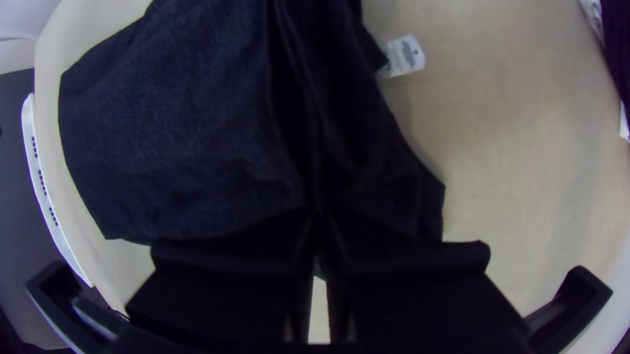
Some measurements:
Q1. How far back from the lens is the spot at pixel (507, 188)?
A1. Approximately 12.4 cm.

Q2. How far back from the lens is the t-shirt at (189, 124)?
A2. Approximately 12.2 cm.

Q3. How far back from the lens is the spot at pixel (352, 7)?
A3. Approximately 9.5 cm.

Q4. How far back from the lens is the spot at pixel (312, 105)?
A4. Approximately 10.5 cm.

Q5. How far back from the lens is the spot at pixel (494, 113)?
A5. Approximately 11.0 cm.

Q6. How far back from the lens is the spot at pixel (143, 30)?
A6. Approximately 11.0 cm.

